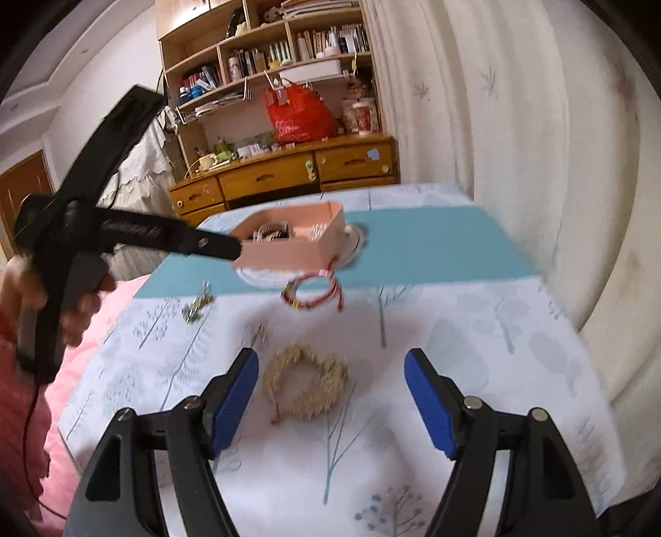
* **which farther the point at (189, 115) or the point at (277, 355):** the point at (189, 115)
* **more remote of the point at (327, 111) and the point at (260, 111):** the point at (260, 111)
* **the point at (286, 355) observed depth:** 0.218 m
* **depth at the point at (350, 180):** 1.062 m
* **the point at (129, 161) z distance from camera:** 1.048 m
* **the point at (350, 180) to the point at (327, 111) dist:** 0.420 m
* **true distance the point at (286, 355) to the point at (277, 355):** 0.011 m
